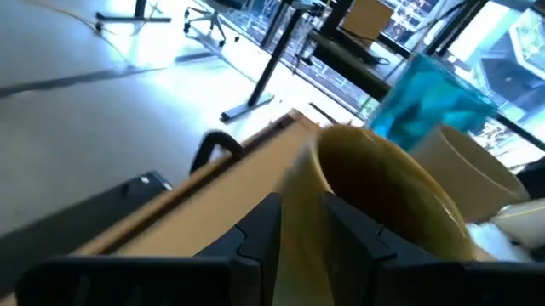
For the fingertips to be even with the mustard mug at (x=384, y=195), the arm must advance 3.9 cm.
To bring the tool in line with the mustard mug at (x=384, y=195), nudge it right.
